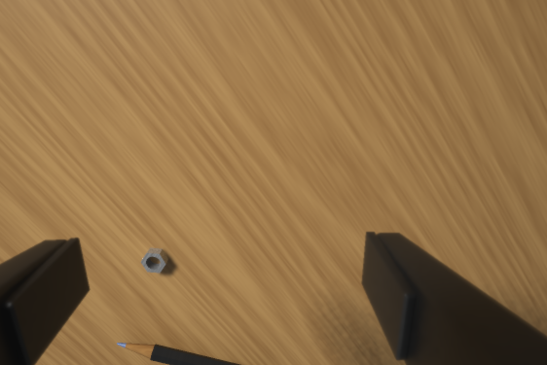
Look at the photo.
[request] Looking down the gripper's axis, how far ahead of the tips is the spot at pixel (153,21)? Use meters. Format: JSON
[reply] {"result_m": 0.118}
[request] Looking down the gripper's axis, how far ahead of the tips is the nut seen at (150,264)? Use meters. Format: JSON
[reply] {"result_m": 0.117}
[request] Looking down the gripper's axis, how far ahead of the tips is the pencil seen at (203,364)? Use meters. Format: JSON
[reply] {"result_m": 0.111}
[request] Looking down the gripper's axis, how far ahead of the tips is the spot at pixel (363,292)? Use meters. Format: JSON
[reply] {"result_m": 0.116}
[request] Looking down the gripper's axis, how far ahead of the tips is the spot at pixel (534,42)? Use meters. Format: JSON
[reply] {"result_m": 0.112}
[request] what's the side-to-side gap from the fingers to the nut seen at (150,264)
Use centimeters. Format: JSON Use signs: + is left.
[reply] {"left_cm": 5.7}
